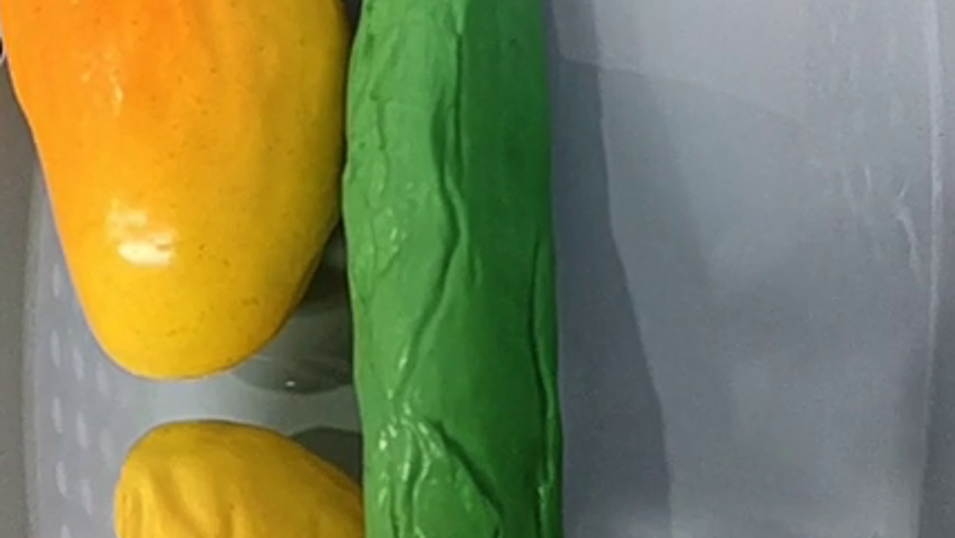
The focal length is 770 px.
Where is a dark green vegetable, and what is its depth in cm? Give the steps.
Pixel: (447, 117)
Edges: (351, 276), (552, 268)
Apparent size = √((552 − 351)² + (276 − 268)²) = 201 px
Actual size ≈ 2.8 cm
Distance = focal length × actual size ÷ apparent size = 770 × 2.8 ÷ 201 = 10.7 cm
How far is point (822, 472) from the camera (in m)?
0.13
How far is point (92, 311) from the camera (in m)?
0.11
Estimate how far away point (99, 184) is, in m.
0.10
